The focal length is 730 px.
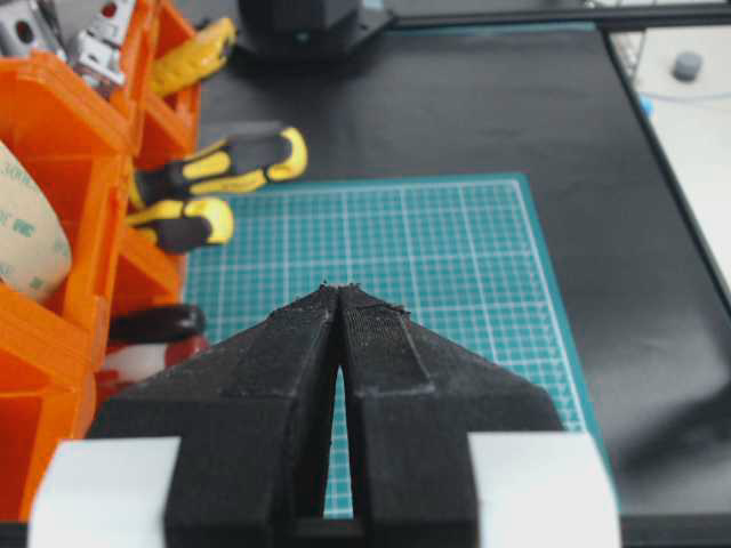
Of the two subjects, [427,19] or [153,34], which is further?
[427,19]

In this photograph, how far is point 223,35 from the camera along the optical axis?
18.53 inches

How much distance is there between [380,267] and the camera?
0.573m

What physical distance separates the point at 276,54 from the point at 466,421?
0.683m

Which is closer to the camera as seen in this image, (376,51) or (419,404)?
(419,404)

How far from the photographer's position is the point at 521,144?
2.166 ft

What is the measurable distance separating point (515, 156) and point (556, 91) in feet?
0.345

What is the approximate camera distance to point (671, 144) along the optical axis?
69.08 inches

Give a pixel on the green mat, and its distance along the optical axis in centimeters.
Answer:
(458, 263), 57.6 centimeters

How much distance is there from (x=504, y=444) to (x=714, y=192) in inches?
70.54

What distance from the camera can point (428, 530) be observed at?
6.3 centimetres

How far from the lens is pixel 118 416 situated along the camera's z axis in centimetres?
7.6

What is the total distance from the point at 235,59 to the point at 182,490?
0.715 meters

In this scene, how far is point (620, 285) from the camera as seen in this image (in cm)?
56.4

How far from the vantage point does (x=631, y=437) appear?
487 millimetres

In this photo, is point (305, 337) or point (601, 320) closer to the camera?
point (305, 337)

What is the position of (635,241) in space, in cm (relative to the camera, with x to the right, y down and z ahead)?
(23.1, -2.3, 59.1)

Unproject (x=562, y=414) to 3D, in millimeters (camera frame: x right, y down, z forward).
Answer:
(144, 100, 496)
